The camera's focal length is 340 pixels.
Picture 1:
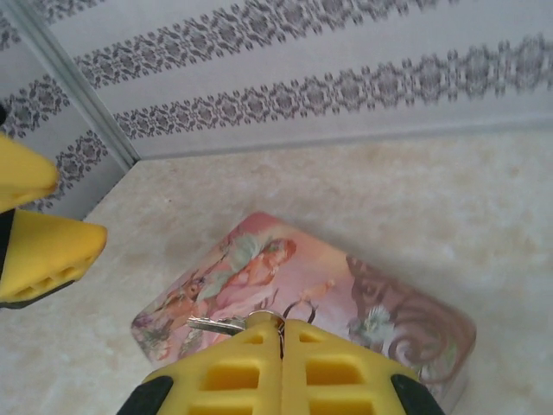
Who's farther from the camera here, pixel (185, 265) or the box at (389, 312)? pixel (185, 265)
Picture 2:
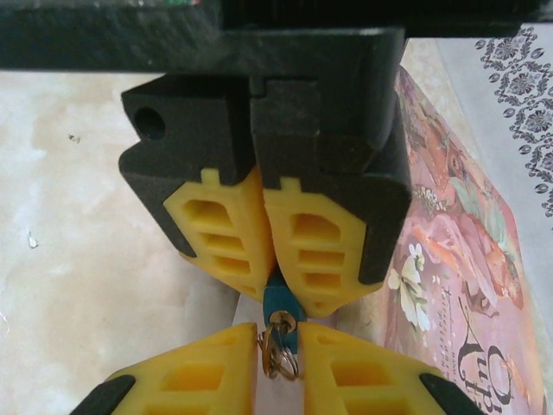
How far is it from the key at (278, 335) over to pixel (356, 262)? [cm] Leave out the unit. 3.6
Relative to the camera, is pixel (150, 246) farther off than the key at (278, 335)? yes
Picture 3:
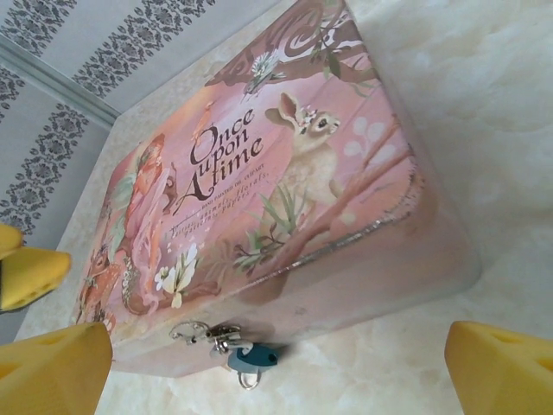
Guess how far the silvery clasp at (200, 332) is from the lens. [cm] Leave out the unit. 16.1
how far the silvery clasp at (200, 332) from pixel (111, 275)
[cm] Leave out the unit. 9.6
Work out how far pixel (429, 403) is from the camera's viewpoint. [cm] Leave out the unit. 15.0
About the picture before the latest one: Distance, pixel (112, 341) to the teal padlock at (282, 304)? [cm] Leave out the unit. 10.4
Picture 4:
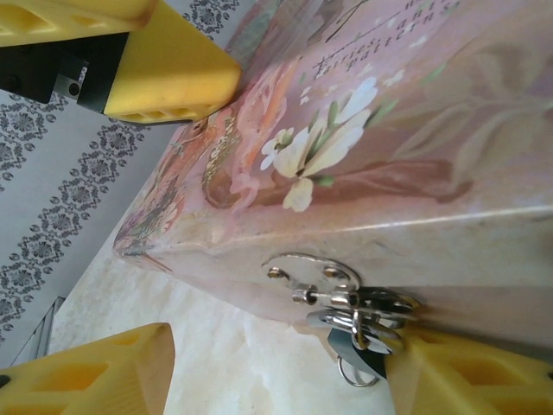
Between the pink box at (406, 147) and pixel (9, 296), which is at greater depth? pixel (9, 296)
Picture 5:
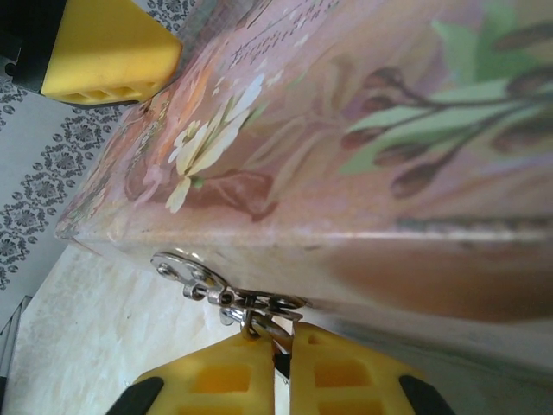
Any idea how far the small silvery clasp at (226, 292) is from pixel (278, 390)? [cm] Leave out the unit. 7.0
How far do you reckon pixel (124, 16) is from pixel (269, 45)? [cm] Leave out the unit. 9.1
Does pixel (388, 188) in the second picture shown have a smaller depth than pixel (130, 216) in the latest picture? yes
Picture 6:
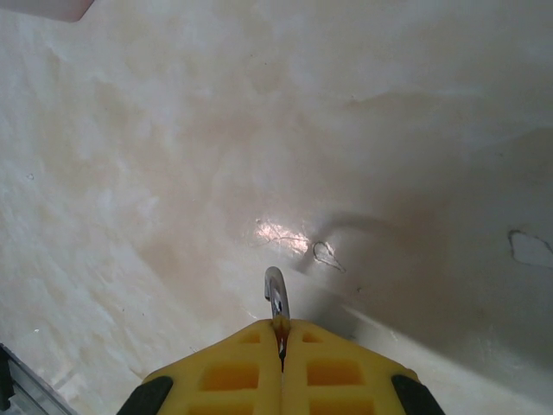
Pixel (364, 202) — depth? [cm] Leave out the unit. 9.4
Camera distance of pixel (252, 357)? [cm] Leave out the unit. 7.1
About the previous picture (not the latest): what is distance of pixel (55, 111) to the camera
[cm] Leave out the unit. 58.1
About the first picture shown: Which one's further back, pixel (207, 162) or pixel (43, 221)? pixel (207, 162)
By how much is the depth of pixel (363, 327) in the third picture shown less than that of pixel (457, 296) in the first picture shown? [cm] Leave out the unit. 14.1
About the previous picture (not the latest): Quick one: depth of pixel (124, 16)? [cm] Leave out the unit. 13.3
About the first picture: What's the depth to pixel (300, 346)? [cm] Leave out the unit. 7.6
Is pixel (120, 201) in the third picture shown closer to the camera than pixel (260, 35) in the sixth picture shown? no
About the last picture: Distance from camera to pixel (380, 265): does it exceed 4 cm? yes
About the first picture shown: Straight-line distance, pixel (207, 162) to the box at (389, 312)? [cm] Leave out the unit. 52.0
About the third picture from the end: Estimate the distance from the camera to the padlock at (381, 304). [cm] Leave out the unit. 6.9
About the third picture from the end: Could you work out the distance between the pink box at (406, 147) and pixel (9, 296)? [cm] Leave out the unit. 75.1
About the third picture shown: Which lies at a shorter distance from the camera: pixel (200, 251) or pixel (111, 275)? pixel (200, 251)
